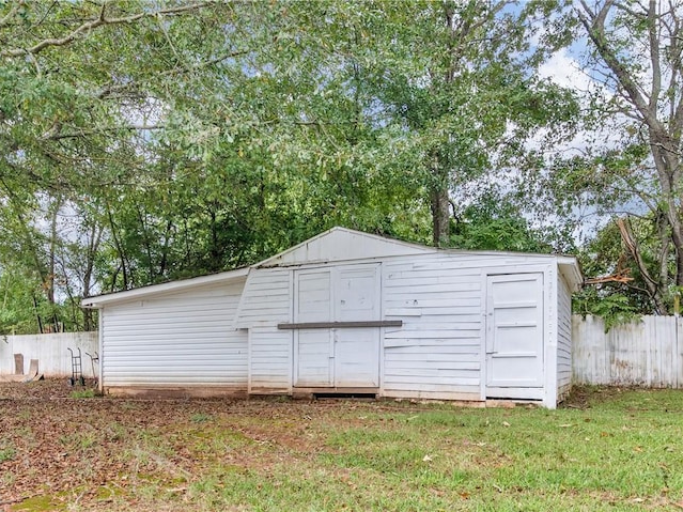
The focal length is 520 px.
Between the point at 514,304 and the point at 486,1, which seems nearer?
the point at 514,304

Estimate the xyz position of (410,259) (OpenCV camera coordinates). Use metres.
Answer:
(1.03, 0.05, 7.70)

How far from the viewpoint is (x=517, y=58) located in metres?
12.4

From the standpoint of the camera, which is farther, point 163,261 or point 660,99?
point 163,261

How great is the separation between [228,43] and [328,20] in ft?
4.09

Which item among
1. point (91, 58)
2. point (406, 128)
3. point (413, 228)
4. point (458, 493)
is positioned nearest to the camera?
point (458, 493)

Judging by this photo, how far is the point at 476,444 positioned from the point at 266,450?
73.0 inches

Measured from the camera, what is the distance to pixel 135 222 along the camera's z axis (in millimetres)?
14338

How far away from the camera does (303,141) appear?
5.99m

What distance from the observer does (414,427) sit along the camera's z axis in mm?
5466

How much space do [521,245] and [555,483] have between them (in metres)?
7.91

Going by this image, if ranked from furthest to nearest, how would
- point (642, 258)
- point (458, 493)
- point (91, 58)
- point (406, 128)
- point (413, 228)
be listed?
point (413, 228) → point (642, 258) → point (406, 128) → point (91, 58) → point (458, 493)

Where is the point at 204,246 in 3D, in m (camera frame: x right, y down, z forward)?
(-3.72, -0.26, 14.20)

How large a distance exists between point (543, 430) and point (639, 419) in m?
1.61

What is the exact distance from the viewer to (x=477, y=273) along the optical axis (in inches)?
285

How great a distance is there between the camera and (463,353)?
7.24 meters

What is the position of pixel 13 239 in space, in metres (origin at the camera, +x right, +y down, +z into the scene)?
(-9.34, -0.46, 14.84)

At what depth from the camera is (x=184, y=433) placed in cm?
539

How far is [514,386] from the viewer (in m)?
6.91

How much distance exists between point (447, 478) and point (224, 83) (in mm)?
5120

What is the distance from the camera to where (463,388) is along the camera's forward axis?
7.19 m

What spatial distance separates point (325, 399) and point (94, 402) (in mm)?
3866

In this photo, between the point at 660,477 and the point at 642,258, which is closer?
the point at 660,477
